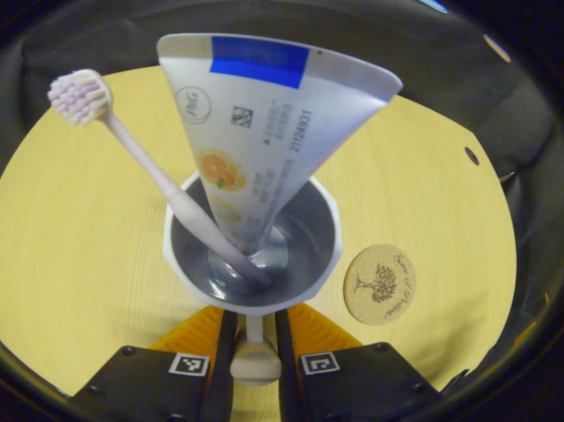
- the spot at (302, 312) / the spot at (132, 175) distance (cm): 24.2
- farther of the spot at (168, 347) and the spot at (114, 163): spot at (114, 163)
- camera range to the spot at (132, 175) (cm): 20.7
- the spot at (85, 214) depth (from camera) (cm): 17.8
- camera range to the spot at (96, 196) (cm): 18.9
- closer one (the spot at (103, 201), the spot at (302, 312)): spot at (302, 312)
